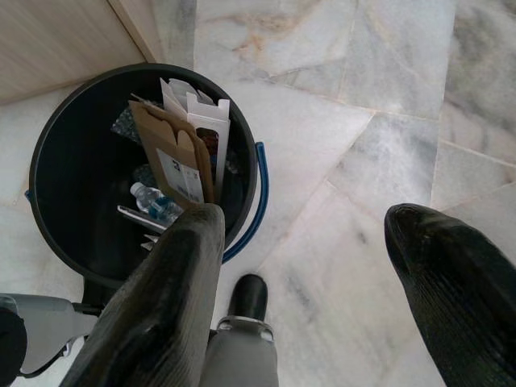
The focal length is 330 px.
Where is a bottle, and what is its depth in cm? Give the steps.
Position in the image: (162, 209)
Endpoints: (147, 212), (161, 192)
Apparent span = √((161 - 147)² + (212 - 192)²) = 24 px
Physical span ≈ 4.4 cm
Distance = focal length × physical span / apparent span = 330 × 4.4 / 24 = 60.5 cm
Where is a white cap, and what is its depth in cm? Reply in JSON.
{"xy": [137, 185], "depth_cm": 61.6}
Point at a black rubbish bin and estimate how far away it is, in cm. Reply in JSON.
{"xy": [68, 165], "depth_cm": 45.8}
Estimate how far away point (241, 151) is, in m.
0.454
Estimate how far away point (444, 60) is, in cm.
72.1
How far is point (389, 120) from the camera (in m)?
0.700
